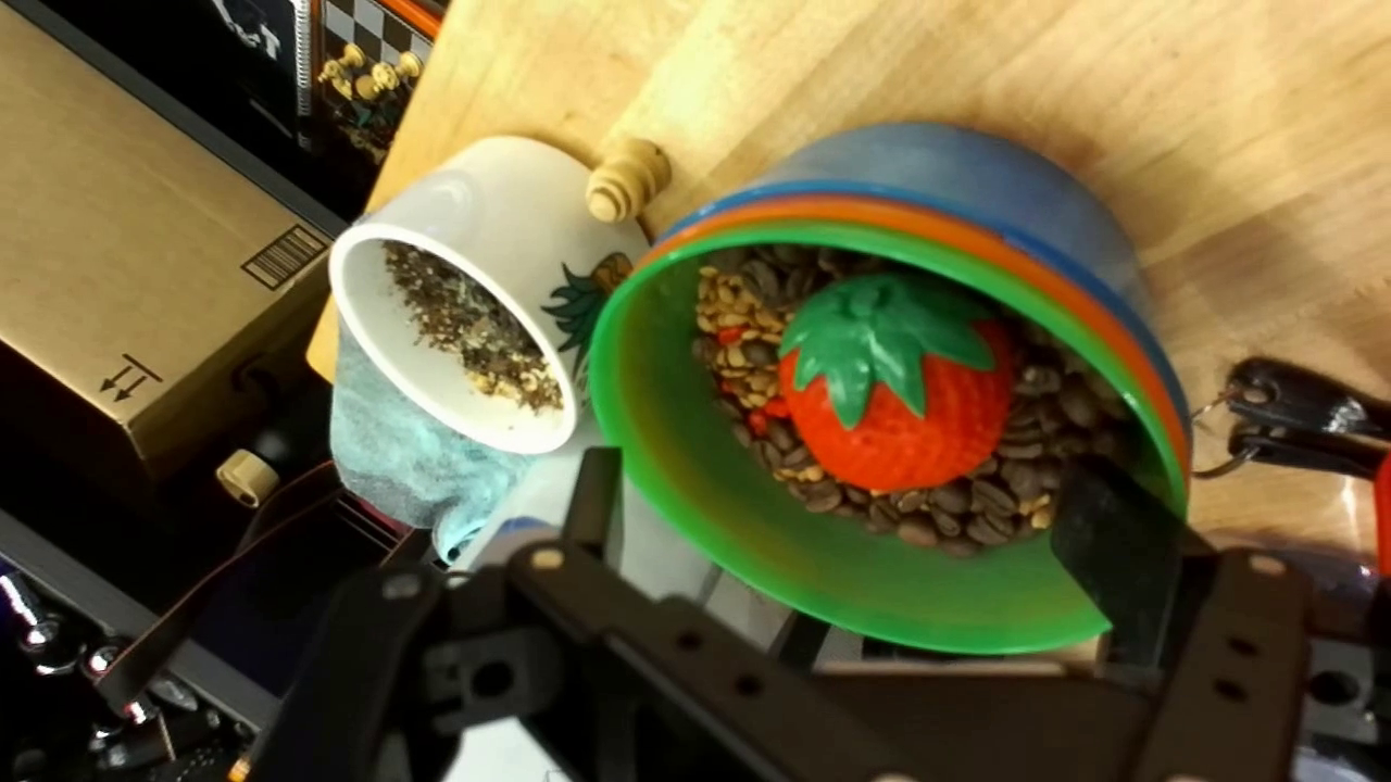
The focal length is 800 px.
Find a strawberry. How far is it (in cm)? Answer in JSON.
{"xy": [895, 381], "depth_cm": 14.4}
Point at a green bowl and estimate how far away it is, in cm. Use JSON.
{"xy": [997, 604], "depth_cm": 18.4}
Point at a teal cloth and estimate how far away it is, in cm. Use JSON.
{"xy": [431, 476], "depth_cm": 37.4}
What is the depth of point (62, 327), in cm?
69.1
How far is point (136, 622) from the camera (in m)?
0.617
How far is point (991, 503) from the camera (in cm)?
18.4
